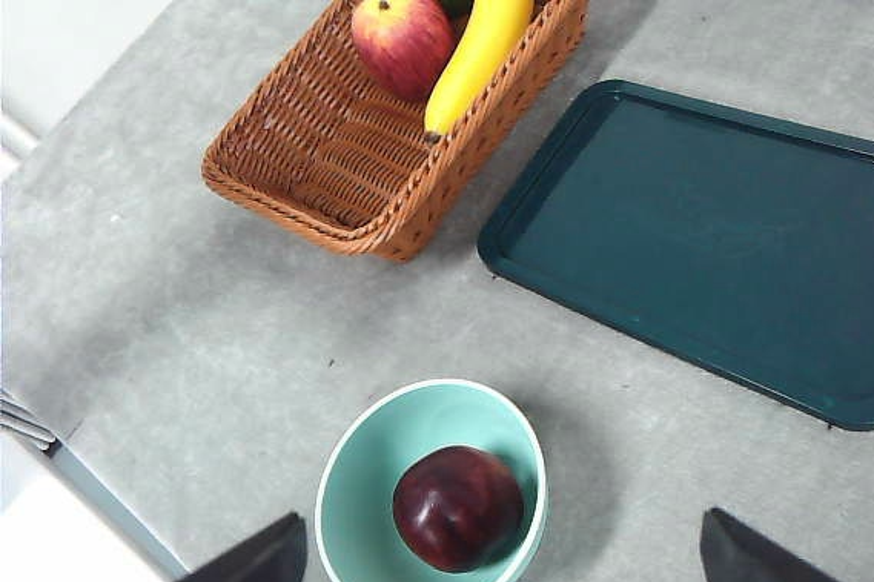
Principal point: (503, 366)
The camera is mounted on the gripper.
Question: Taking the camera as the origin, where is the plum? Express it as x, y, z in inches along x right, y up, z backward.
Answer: (-0.8, -2.6, -12.4)

